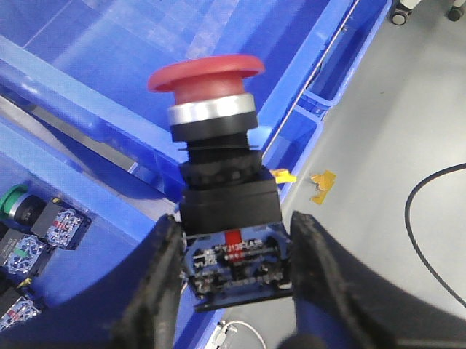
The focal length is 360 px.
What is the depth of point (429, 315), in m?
0.067
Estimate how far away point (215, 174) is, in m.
0.118
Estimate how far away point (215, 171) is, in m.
0.117
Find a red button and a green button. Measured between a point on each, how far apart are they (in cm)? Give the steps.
Red button: pixel (207, 76), depth: about 11.5 cm
Green button: pixel (13, 200), depth: about 34.3 cm
Offset across the image: about 21.2 cm
Depth offset = 34.3 - 11.5 = 22.8 cm
Distance = sqrt(offset across the image^2 + depth offset^2) = sqrt(21.2^2 + 22.8^2) = 31.1 cm
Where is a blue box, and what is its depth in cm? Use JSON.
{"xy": [95, 108], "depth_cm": 24.7}
